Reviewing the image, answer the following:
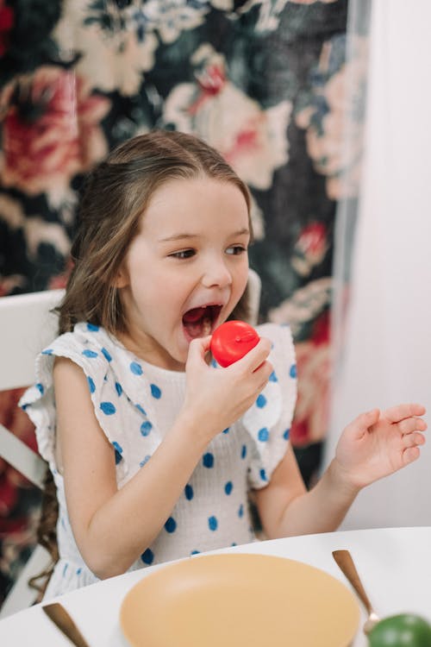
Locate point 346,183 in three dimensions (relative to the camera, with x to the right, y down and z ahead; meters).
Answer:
(0.30, -0.32, 1.79)

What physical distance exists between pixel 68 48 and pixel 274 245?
643 millimetres

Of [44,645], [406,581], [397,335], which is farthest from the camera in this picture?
[397,335]

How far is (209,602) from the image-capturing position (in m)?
0.59

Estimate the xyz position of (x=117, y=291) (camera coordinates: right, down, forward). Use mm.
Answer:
(-127, -42, 1024)

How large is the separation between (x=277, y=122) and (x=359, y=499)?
91 centimetres

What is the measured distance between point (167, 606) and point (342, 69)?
1441 millimetres

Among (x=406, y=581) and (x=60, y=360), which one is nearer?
(x=406, y=581)

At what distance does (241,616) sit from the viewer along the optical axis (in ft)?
1.86

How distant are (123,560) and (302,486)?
353mm

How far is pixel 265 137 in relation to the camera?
1.78 meters

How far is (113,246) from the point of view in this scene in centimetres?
97

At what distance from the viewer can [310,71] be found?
69.3 inches

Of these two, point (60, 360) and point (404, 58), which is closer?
point (60, 360)

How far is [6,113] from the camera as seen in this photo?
1.44 m

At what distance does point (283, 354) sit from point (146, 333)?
0.73 ft

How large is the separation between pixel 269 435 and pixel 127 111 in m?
0.82

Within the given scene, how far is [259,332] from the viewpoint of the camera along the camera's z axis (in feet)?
3.75

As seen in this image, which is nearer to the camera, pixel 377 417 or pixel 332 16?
pixel 377 417

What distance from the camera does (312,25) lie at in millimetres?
1734

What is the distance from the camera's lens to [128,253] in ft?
3.19

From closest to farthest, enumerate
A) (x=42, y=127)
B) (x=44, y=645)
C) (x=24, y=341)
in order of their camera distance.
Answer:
(x=44, y=645), (x=24, y=341), (x=42, y=127)

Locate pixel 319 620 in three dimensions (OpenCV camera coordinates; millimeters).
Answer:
(72, 207, 550)
